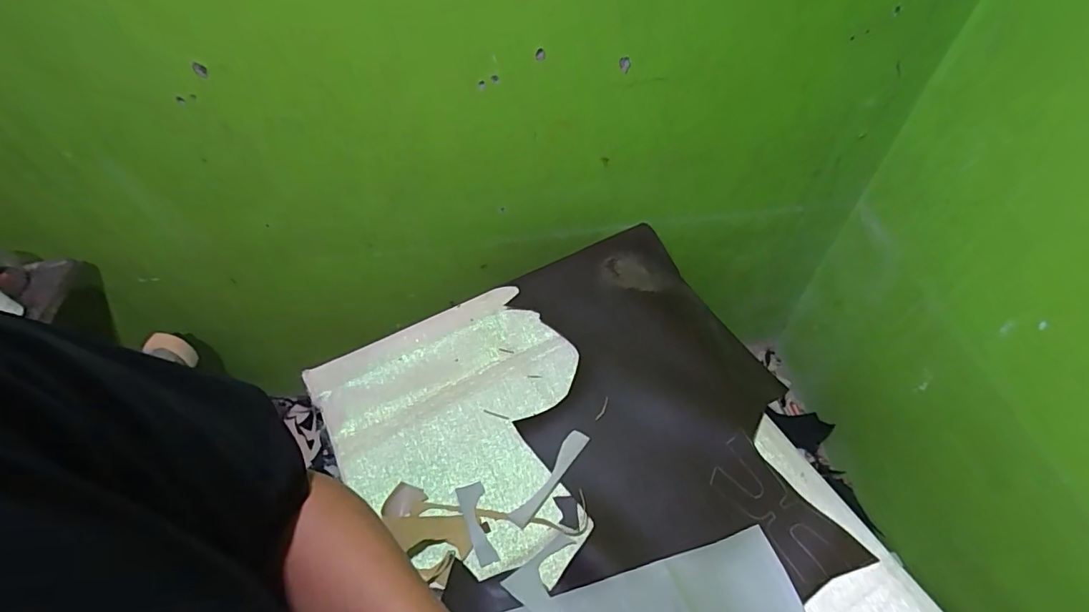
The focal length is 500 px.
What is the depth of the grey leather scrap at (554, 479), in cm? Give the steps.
Opposite edges: (583, 433), (514, 524)
Actual size ≈ 16.6 cm
Apparent size = √((583 − 514)² + (524 − 433)²) = 114 px
Distance from the camera = focal length × actual size ÷ apparent size = 500 × 16.6 ÷ 114 = 72.8 cm
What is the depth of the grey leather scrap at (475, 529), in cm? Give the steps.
Opposite edges: (468, 485), (486, 566)
Actual size ≈ 11.6 cm
Apparent size = √((486 − 468)² + (566 − 485)²) = 83 px
Distance from the camera = focal length × actual size ÷ apparent size = 500 × 11.6 ÷ 83 = 69.9 cm
